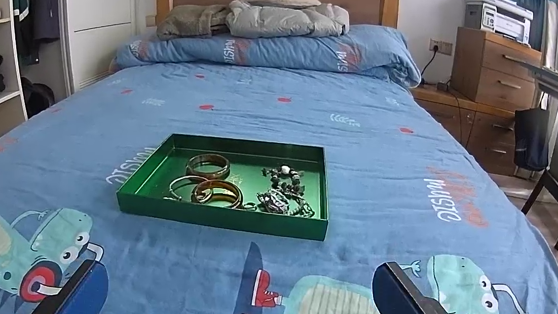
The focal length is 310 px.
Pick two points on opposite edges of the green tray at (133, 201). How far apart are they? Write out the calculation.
Actual size ≈ 31.2 cm
Edges: (134, 172), (326, 194)
Size in pixels = sqrt((326 - 134)^2 + (194 - 172)^2) = 193 px
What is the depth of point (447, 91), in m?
1.561
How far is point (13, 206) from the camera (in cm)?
45.2
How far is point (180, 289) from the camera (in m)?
0.330
